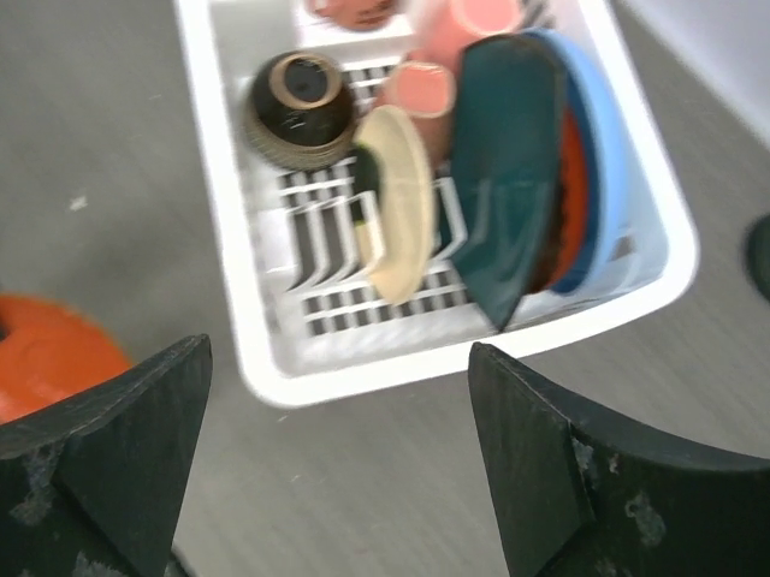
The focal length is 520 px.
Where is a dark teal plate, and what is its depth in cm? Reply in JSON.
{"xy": [511, 83], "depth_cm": 32.9}
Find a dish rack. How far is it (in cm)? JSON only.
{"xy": [331, 345], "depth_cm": 45.2}
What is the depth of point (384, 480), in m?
0.44
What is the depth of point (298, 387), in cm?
30.8
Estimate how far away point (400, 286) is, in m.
0.40
